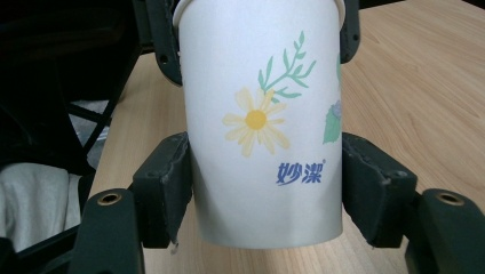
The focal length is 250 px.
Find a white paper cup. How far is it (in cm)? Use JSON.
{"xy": [260, 47], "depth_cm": 7.3}
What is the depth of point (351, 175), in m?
0.084
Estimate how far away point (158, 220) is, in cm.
6.9
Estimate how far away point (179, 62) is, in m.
0.110
